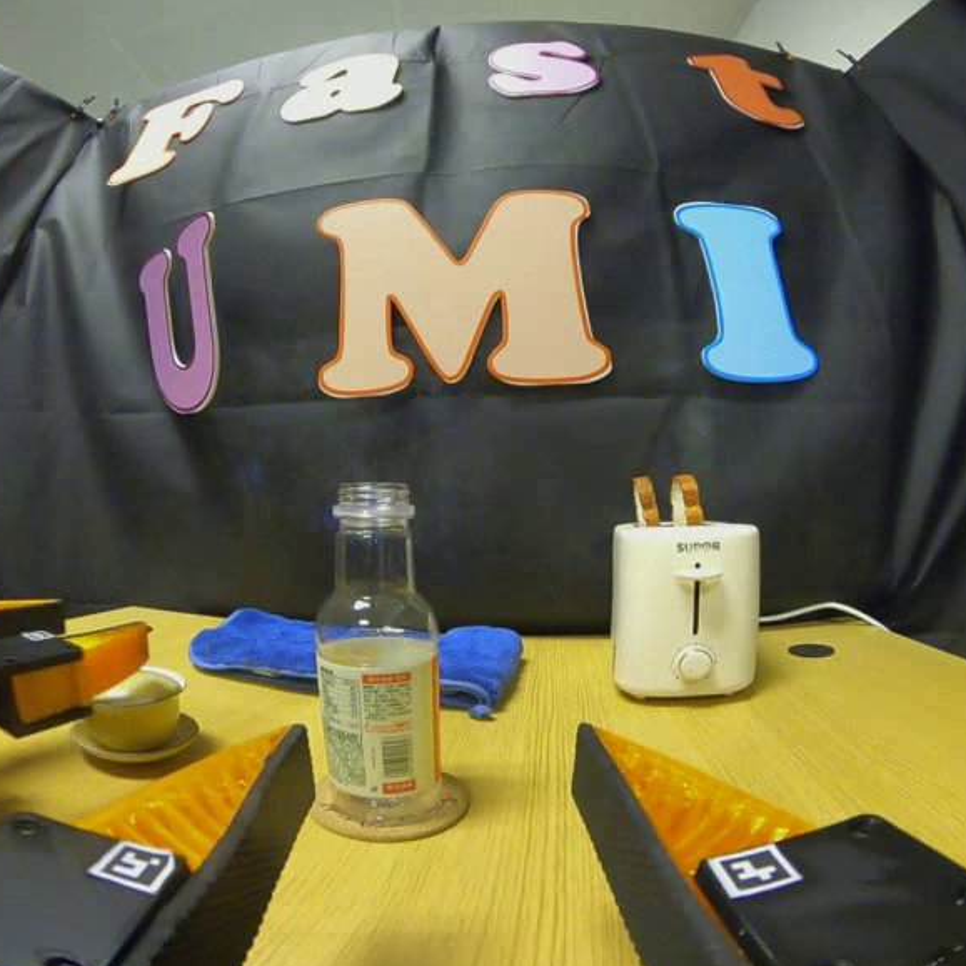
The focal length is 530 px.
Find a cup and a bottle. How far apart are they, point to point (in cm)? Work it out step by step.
Cup: pixel (134, 711), depth ≈ 27.8 cm
Bottle: pixel (379, 644), depth ≈ 25.7 cm
Difference across the image ≈ 18.6 cm
Depth difference = 27.8 - 25.7 = 2.1 cm
Distance = √(difference across the image² + depth difference²) = √(18.6² + 2.1²) = 18.7 cm
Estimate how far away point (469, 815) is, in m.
0.28
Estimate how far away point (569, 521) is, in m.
0.69
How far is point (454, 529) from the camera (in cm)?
72.1
